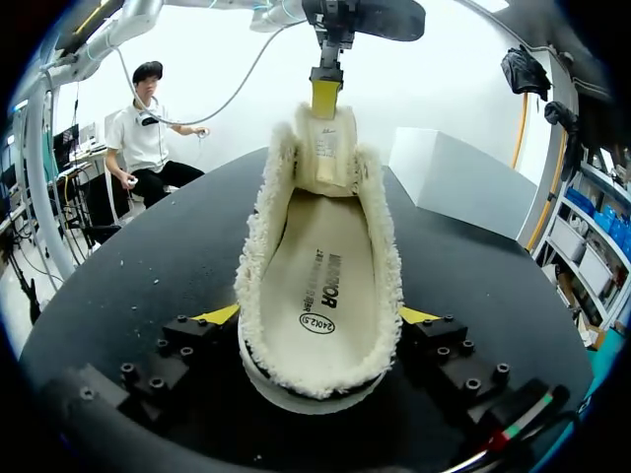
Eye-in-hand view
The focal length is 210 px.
1. Camera distance of point [308, 56]?
103.2 cm or so.
2. How far from the camera would you say point [415, 99] is?
Around 103.2 cm.
3. Identify the one closer to the camera: the insole seen at [317, 286] or the tongue seen at [325, 149].
The insole is in front.
4. I'd like the distance from the camera to point [222, 92].
115.3 cm, roughly.
5. How far from the tongue seen at [325, 149] is point [308, 56]?
My estimate is 144.5 cm.
6. Which is nearest the camera out of point [199, 321] and point [182, 201]?
Point [199, 321], I think.
